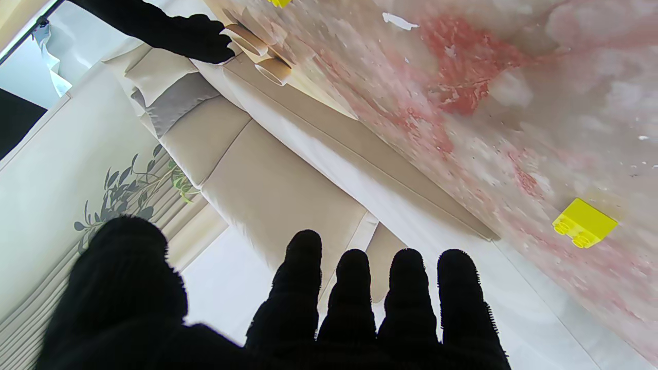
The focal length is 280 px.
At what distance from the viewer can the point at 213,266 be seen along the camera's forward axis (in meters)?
0.59

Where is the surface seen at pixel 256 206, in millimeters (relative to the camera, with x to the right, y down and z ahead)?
(-162, 37, 599)

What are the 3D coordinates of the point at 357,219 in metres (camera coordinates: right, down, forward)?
(0.048, 0.058, 0.552)

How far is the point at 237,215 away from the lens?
597 mm

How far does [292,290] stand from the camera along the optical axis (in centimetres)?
10.9

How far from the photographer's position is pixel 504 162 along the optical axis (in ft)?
0.89

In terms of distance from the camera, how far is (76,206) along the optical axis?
2.392 feet

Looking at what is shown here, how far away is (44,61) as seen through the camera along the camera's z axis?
205.5cm

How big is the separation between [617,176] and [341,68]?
34.4 cm

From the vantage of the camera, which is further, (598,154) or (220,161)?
(220,161)

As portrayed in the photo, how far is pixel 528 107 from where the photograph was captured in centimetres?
19.2

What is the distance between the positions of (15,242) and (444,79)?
112.1 centimetres

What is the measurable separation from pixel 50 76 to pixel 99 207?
7.678ft

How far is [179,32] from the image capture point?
0.34 metres

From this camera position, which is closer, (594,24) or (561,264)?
(594,24)

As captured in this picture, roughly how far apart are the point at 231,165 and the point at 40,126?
0.75 m

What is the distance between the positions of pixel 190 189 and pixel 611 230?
2.294 feet

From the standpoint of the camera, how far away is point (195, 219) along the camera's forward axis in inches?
24.61

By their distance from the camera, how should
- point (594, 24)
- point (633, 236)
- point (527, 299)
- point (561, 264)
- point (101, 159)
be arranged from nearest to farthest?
point (594, 24) < point (633, 236) < point (561, 264) < point (527, 299) < point (101, 159)

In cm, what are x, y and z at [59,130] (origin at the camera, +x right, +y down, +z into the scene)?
(-84.1, -18.0, 85.0)

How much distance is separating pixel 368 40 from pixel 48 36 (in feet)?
9.91

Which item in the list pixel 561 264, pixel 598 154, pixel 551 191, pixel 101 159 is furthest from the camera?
pixel 101 159

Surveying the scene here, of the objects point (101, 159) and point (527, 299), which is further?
point (101, 159)
